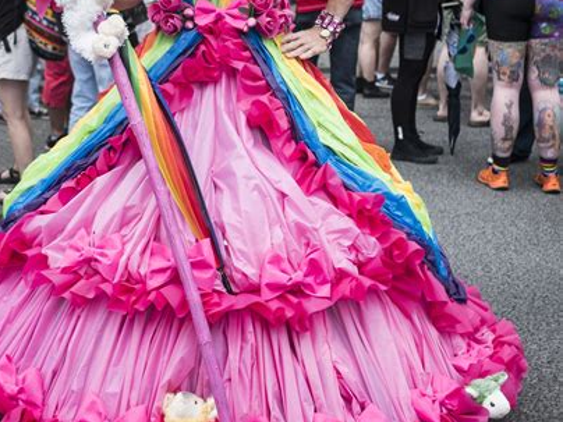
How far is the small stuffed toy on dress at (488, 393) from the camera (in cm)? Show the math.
Opposite edges: (497, 372), (496, 419)
Real size ≈ 12.8 cm
Size in pixels = sqrt((497 - 496)^2 + (419 - 372)^2) = 47 px
Focal length ≈ 1000 px
Depth = focal length * real size / size in pixels = 1000 * 12.8 / 47 = 272.3 cm
